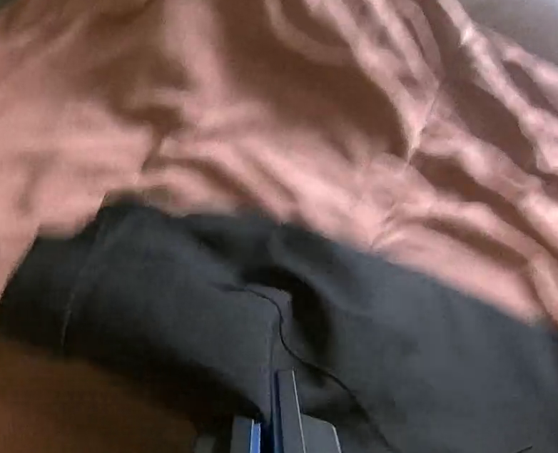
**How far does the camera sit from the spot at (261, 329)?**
13 cm

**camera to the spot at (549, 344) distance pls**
21 cm

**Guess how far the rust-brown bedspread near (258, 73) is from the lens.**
31 cm

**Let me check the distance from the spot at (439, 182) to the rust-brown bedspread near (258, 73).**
16 cm

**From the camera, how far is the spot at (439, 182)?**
31 cm

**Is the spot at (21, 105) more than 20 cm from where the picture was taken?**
yes

